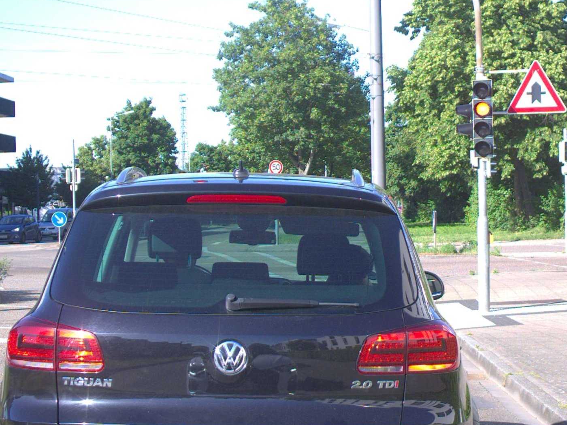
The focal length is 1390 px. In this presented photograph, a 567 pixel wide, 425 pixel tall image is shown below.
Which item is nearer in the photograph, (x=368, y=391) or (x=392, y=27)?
(x=368, y=391)

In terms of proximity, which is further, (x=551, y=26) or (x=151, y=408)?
(x=551, y=26)

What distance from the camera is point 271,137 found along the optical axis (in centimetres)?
7369

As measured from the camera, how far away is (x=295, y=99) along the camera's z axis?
66.0 m

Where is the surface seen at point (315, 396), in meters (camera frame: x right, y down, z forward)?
(0.11, 0.62, 4.67)

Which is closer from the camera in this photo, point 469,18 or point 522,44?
point 522,44

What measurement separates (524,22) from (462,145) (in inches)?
193

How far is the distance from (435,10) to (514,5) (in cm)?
294

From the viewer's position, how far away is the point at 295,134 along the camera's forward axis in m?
67.5

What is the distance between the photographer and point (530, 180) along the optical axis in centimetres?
5147

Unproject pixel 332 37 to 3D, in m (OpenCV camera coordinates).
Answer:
(2.35, -8.31, 66.46)

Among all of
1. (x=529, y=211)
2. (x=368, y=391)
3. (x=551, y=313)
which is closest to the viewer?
(x=368, y=391)

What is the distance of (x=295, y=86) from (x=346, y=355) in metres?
61.8

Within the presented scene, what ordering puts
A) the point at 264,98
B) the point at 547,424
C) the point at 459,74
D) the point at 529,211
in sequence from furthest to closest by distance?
1. the point at 264,98
2. the point at 529,211
3. the point at 459,74
4. the point at 547,424

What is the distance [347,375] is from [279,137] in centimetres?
6361

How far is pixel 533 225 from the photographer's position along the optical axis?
5155 centimetres

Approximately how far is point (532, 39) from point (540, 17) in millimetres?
1524

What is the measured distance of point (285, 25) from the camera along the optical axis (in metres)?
67.1

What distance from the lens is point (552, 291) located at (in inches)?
879

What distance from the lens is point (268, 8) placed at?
230ft

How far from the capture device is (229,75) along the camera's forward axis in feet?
232

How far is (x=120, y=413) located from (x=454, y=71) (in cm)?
4483

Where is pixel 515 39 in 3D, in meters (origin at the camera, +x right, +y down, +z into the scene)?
(8.13, -6.03, 48.53)
